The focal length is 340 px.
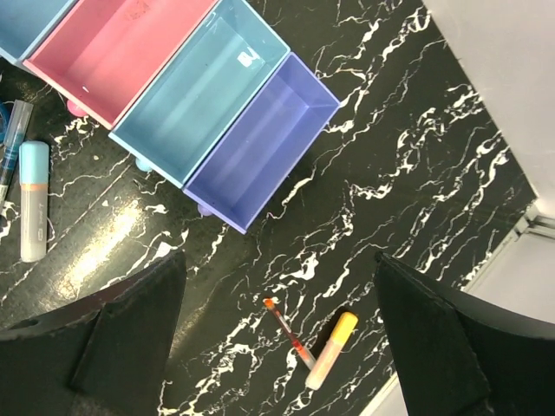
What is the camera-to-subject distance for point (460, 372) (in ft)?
0.246

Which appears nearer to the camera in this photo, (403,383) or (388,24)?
(403,383)

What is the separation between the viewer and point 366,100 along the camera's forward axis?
0.435 metres

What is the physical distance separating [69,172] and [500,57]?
0.520 metres

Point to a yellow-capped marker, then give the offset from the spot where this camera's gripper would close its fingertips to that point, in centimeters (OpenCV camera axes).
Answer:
[331, 348], offset (7.3, 17.4, 32.8)

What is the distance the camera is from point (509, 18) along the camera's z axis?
37.5 cm

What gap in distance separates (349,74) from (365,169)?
0.404 feet

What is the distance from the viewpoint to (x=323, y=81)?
41.1 centimetres

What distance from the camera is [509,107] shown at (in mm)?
473

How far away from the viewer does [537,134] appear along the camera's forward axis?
47.6 centimetres

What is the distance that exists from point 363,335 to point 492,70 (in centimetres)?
41.3

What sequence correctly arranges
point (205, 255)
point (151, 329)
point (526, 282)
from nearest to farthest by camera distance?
1. point (151, 329)
2. point (205, 255)
3. point (526, 282)

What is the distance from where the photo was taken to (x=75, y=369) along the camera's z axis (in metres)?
0.069

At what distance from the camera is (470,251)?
0.555 metres

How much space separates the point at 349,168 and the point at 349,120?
61 mm

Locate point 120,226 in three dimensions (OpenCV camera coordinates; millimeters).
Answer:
(-176, 16, 372)

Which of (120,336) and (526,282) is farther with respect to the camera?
(526,282)

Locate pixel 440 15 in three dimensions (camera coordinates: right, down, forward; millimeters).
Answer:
(205, -252, 430)
